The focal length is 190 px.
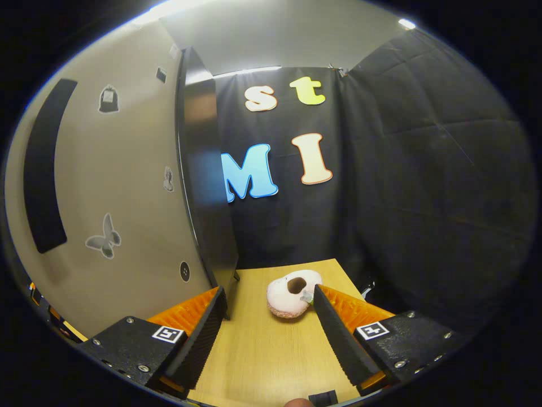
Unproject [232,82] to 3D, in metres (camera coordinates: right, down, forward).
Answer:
(-0.240, -0.879, 0.889)

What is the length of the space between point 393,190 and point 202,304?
2.694ft

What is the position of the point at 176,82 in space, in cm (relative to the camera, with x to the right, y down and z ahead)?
(-21.5, -32.0, 28.2)

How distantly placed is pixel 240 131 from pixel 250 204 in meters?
0.444

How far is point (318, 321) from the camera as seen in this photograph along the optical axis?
0.395m

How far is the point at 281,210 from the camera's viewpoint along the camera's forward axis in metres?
0.886

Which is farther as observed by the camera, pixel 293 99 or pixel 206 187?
pixel 293 99

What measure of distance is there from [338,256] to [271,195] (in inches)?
20.84

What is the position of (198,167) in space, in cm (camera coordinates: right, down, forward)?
(-17.2, -9.9, 39.8)

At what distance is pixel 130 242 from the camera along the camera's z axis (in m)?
0.163

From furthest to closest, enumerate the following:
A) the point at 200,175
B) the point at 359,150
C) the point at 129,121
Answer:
the point at 359,150 → the point at 200,175 → the point at 129,121

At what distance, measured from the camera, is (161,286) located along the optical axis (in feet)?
0.657

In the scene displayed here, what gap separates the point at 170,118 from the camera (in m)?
0.286

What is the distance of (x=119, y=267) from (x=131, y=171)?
135 mm

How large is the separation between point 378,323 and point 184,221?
0.356 meters

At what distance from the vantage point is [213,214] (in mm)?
472

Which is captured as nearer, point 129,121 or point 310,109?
point 129,121

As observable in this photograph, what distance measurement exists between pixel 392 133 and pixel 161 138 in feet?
2.724

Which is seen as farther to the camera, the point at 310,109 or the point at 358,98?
the point at 310,109

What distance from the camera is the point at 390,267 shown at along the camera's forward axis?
0.662 m

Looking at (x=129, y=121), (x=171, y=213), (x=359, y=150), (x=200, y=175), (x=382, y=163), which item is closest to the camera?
(x=129, y=121)

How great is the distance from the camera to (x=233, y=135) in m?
0.888

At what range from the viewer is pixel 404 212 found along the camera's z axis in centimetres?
60.6
